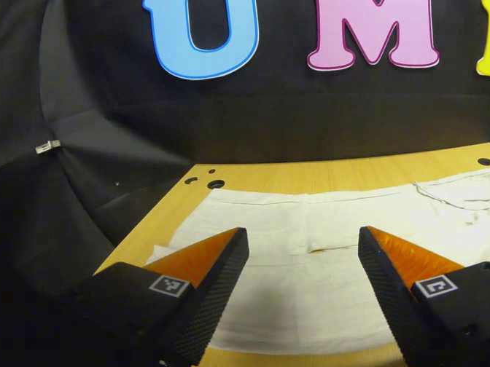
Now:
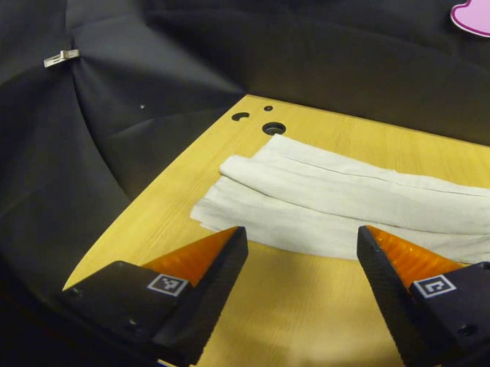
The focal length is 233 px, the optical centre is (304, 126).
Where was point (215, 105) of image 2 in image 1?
[173, 176]
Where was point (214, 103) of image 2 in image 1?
[172, 174]
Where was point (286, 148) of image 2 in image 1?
[222, 196]
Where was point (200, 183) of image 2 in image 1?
[165, 229]
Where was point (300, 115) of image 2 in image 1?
[235, 171]
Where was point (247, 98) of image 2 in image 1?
[196, 167]
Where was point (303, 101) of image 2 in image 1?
[236, 160]
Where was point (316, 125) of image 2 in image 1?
[248, 176]
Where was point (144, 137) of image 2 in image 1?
[124, 207]
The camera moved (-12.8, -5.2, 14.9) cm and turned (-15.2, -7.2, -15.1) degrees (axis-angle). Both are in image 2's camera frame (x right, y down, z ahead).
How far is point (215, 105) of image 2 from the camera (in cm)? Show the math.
In image 1: (173, 176)
Lens distortion: too large to triangulate
Depth by eye ~ 65.8 cm
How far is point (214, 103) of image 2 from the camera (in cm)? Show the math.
In image 1: (172, 174)
Lens distortion: too large to triangulate
Depth by eye ~ 65.2 cm
